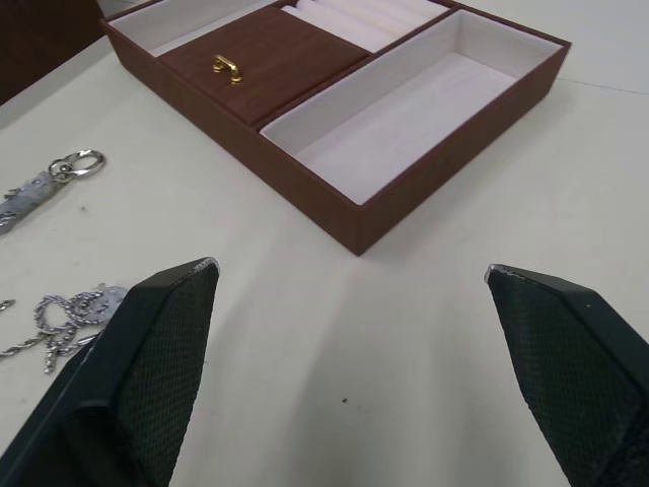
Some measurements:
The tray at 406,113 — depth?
21.3 cm

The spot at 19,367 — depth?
13.8 cm

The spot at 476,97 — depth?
21.8 cm

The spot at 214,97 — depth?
18.2 cm

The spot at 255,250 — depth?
16.4 cm

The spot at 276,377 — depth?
13.2 cm

